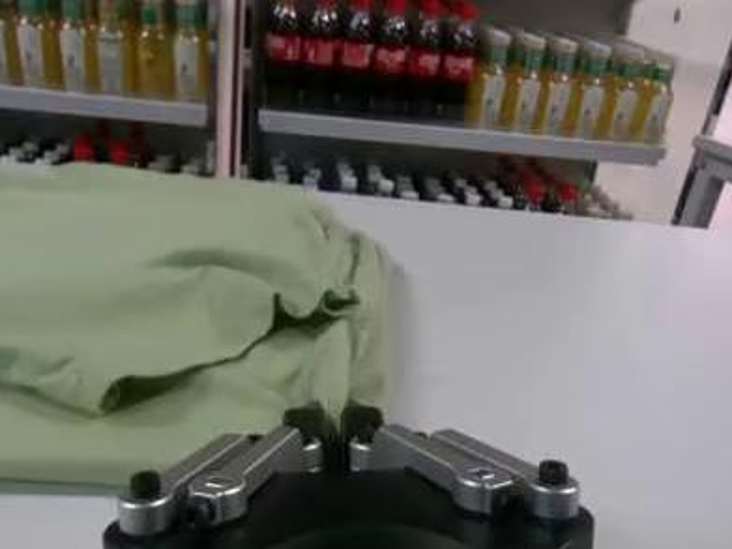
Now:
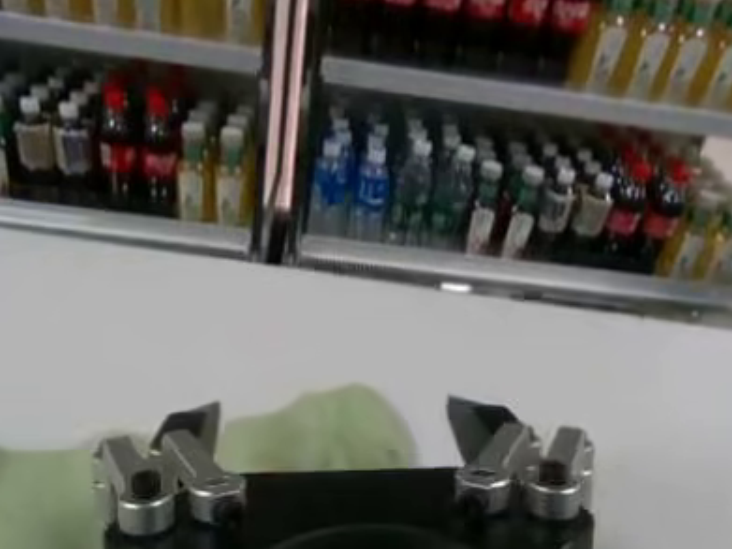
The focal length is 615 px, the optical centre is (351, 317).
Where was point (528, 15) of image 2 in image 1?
[425, 69]
